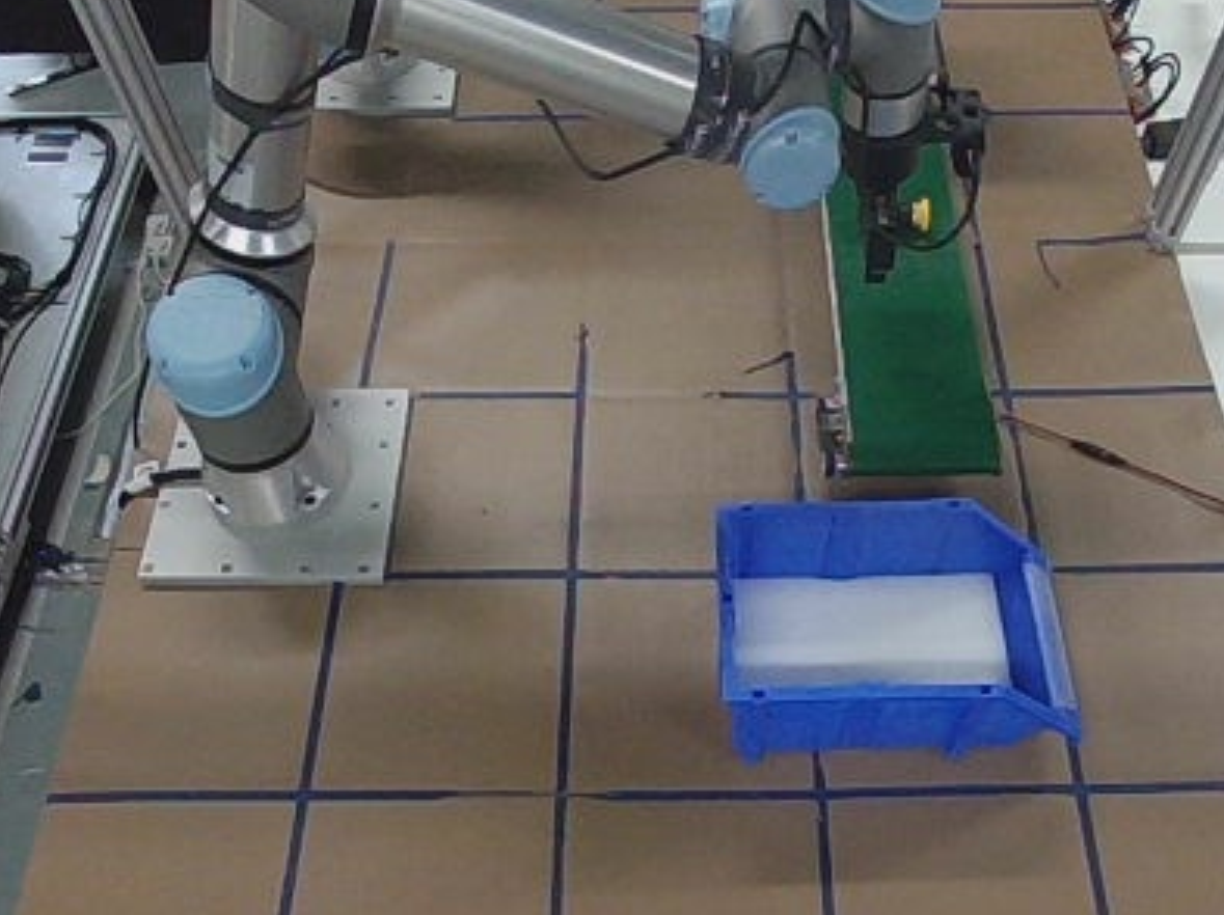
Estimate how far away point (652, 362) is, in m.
1.321
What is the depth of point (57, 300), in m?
2.283
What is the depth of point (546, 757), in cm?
108.1
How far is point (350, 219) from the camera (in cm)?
144.2
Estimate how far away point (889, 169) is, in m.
1.050
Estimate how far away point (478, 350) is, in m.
1.338
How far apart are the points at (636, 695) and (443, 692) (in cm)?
18.8
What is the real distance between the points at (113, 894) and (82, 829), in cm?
7.8
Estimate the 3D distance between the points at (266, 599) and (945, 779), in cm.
69.6
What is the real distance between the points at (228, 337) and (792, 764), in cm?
64.2
